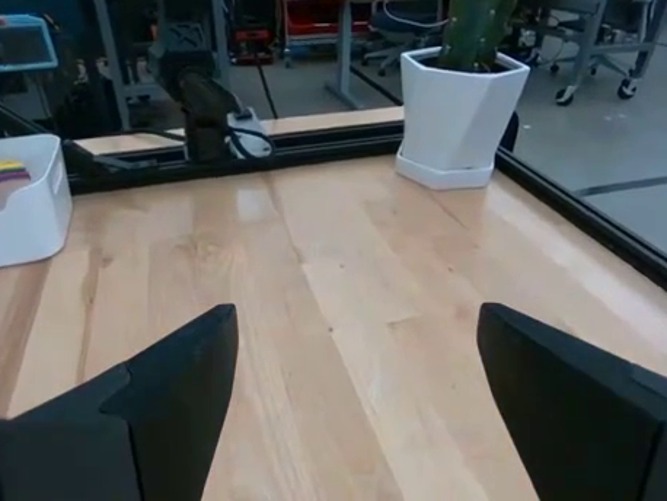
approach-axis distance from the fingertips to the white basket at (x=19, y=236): 12.0in.
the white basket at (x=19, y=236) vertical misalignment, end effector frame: 3.5in down.
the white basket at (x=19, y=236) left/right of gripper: Left.
